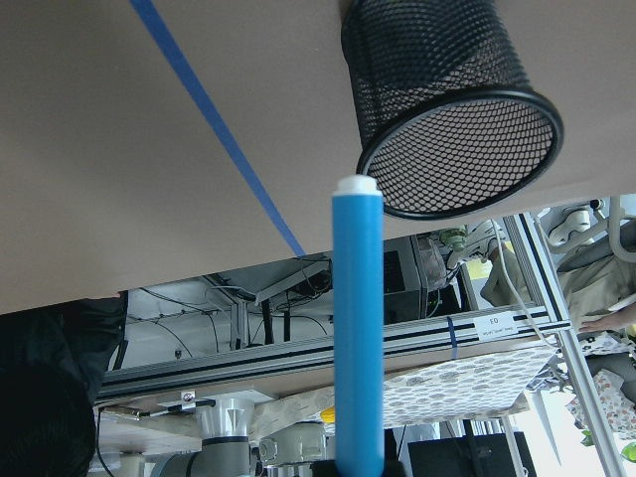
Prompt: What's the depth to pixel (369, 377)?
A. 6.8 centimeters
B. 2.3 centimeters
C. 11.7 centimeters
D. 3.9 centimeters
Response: C

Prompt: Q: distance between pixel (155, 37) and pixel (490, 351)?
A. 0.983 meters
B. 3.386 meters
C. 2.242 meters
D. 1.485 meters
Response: A

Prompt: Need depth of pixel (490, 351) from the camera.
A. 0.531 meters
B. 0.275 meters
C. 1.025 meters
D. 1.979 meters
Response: C

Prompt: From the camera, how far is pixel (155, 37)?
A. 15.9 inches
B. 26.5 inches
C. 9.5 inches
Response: C

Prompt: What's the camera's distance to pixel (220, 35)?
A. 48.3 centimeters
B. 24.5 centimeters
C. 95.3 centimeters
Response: B

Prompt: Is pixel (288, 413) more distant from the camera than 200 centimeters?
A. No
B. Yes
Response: A

